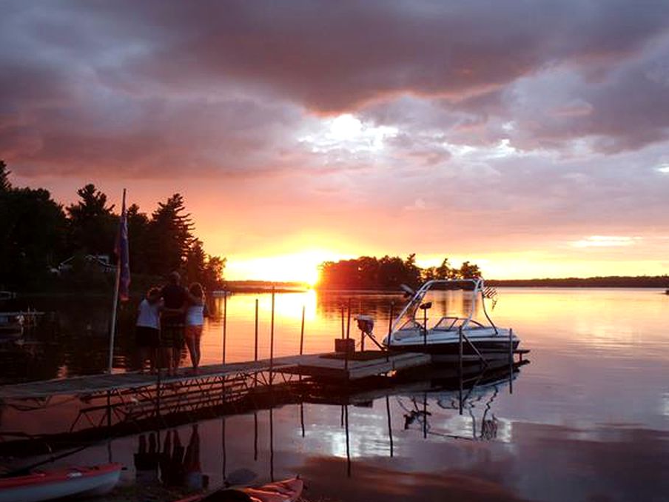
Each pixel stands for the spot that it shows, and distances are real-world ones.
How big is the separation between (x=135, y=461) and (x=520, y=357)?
30.2 meters

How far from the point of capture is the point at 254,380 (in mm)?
22515

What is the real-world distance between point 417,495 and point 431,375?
18992 mm

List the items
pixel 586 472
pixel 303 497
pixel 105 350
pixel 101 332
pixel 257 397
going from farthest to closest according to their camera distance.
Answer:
pixel 101 332
pixel 105 350
pixel 257 397
pixel 586 472
pixel 303 497

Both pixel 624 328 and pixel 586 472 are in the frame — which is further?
pixel 624 328

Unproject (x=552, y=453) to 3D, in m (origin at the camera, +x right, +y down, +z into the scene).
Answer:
(5.15, 4.82, 16.70)

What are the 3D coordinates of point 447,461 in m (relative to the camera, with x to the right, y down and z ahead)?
(2.47, 4.65, 15.34)

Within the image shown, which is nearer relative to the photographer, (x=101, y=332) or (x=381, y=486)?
(x=381, y=486)

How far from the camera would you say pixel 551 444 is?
17.7m

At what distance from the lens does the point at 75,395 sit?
1684 centimetres

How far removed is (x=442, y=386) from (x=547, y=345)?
70.5 ft

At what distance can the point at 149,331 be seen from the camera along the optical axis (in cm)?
1730

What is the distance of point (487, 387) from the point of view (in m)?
28.8

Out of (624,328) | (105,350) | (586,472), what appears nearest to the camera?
(586,472)

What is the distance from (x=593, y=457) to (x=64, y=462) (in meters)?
11.9

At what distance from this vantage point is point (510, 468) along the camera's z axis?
15.0 m

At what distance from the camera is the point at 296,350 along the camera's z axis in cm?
3815

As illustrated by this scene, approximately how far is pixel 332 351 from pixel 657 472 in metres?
23.4

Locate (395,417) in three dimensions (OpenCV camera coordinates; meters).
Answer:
(1.82, 5.04, 20.90)

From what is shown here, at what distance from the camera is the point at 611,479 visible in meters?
14.5

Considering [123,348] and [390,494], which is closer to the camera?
[390,494]

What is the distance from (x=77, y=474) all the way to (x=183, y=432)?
6590 mm

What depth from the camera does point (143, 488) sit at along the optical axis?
1154cm
